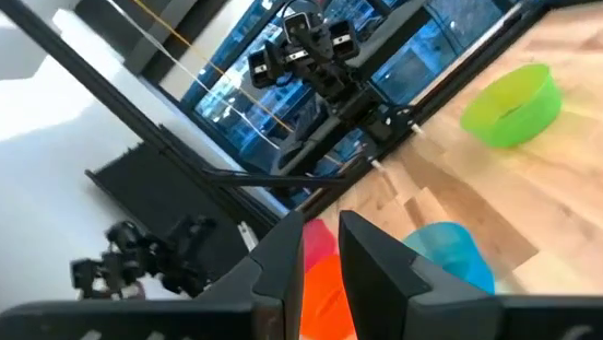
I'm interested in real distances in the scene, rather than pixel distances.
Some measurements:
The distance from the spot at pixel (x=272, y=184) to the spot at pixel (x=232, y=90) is 301.6 cm.
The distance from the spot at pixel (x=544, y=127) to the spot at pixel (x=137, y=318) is 49.5 cm.
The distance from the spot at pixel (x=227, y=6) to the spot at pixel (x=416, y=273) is 377.3 cm.
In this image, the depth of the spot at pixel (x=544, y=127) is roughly 42.2 cm.
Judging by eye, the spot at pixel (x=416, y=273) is 6.7 cm from the camera.
